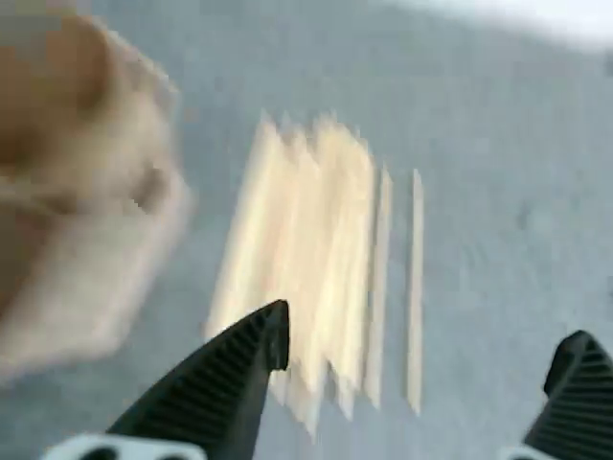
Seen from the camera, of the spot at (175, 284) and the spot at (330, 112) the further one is the spot at (330, 112).
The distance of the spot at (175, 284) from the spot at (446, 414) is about 22.3 centimeters.
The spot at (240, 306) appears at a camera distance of 30.8 centimeters.
